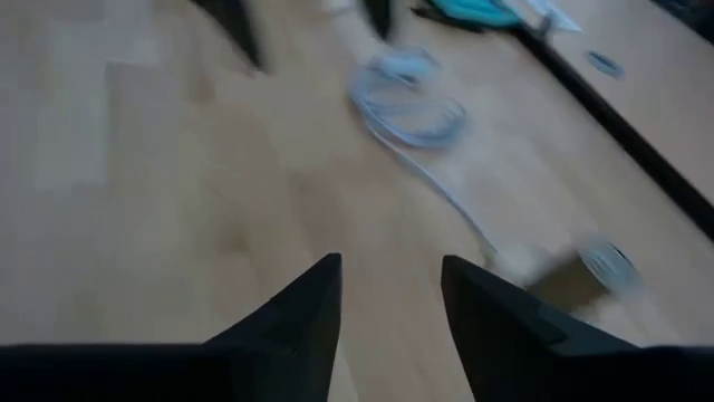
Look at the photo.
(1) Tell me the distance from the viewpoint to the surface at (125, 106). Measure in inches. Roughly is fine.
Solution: 12
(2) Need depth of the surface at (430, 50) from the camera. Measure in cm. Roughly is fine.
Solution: 50
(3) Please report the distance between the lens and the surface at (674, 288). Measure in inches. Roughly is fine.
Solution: 14
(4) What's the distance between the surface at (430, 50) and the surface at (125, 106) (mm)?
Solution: 377
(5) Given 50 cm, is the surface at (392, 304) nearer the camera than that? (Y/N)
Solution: Y
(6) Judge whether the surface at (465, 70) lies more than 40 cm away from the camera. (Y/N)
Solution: Y
